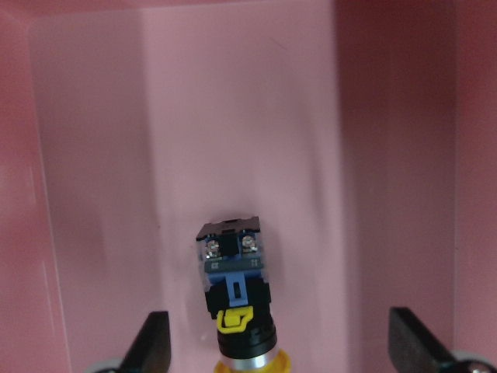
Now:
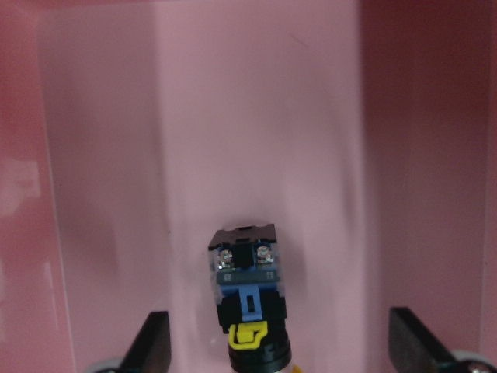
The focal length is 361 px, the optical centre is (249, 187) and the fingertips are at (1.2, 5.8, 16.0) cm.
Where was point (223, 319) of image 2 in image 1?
[211, 305]
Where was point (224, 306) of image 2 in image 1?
[212, 293]
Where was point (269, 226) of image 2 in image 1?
[254, 218]
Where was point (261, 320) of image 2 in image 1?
[247, 305]
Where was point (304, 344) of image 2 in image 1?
[289, 331]
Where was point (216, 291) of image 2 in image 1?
[204, 279]
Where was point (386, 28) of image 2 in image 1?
[360, 31]
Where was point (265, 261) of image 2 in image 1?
[250, 250]
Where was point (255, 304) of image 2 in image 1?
[241, 290]
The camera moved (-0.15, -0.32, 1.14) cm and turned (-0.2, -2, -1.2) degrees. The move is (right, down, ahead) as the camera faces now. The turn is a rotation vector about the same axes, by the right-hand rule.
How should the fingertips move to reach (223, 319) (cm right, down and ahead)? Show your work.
In image 1: (211, 305)
Lens distortion: small
Corrected for the turn = (211, 305) rotated by (0.2, 2, 1.2) degrees = (221, 303)
Shift in y = 303 - 319 = -16 px
Pixels from centre = 303 - 187 = 116 px
Depth = (focal length * move down - pixels from centre * move ahead) / shift = (361 * (-0.32) - 116 * 1.14) / (-16) = (-115.52 - 132.24) / (-16) = -247.76 / (-16) = 15.5 cm
Right of the camera = (x - centre x) * depth / focal length = (223 - 249) * 15.5 / 361 = -1.1 cm
Down from the camera = (y - centre y) * depth / focal length = (319 - 187) * 15.5 / 361 = 5.7 cm
Offset = (right, down, depth) - fingertips = (-1.1, 5.7, 15.5) - (1.2, 5.8, 16.0) = (-2.3, -0.1, -0.5) cm
Would the fingertips close on that exact spot? maybe
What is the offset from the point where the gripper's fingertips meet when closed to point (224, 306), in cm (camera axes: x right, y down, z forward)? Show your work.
In image 1: (212, 293)
Lens distortion: small
Corrected for the turn = (212, 293) rotated by (0.2, 2, 1.2) degrees = (223, 291)
Shift in y = 291 - 306 = -15 px
Pixels from centre = 291 - 187 = 104 px
Depth = (focal length * move down - pixels from centre * move ahead) / shift = (361 * (-0.32) - 104 * 1.14) / (-15) = (-115.52 - 118.56) / (-15) = -234.08 / (-15) = 15.6 cm
Right of the camera = (x - centre x) * depth / focal length = (224 - 249) * 15.6 / 361 = -1.1 cm
Down from the camera = (y - centre y) * depth / focal length = (306 - 187) * 15.6 / 361 = 5.1 cm
Offset = (right, down, depth) - fingertips = (-1.1, 5.1, 15.6) - (1.2, 5.8, 16.0) = (-2.3, -0.7, -0.4) cm
Would the fingertips close on that exact spot? maybe
